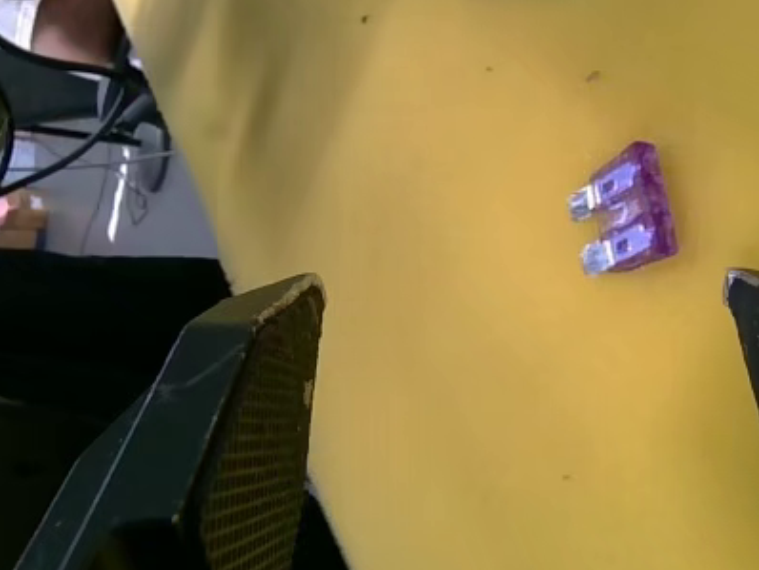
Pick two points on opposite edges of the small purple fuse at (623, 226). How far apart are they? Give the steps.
Actual size ≈ 1.8 cm
Opposite edges: (608, 162), (634, 267)
Size in pixels = sqrt((634 - 608)^2 + (267 - 162)^2) = 108 px
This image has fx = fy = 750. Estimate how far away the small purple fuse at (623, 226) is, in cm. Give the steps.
Distance from the camera = focal length * actual size / size in pixels = 750 * 1.8 / 108 = 12.5 cm
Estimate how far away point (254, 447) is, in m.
0.07
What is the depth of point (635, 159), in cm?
11.6
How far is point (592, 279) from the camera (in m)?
0.13
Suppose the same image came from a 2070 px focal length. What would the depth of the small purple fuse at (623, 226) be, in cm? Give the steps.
Distance from the camera = focal length * actual size / size in pixels = 2070 * 1.8 / 108 = 34.5 cm
